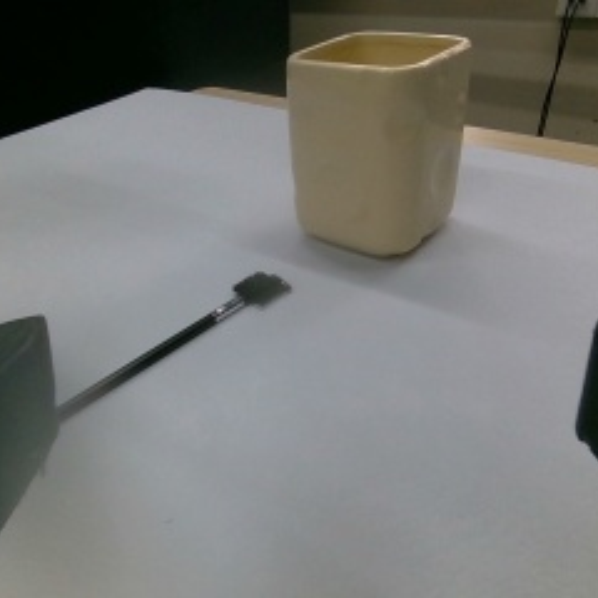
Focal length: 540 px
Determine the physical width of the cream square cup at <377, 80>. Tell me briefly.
Best guess: 9.5 centimetres.

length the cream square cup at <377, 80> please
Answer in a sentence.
It's 13.7 centimetres long.

